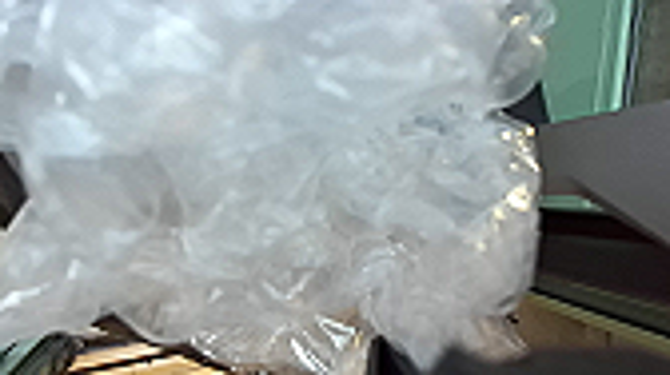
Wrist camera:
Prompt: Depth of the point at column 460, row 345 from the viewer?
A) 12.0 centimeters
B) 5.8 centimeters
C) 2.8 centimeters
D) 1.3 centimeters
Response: A

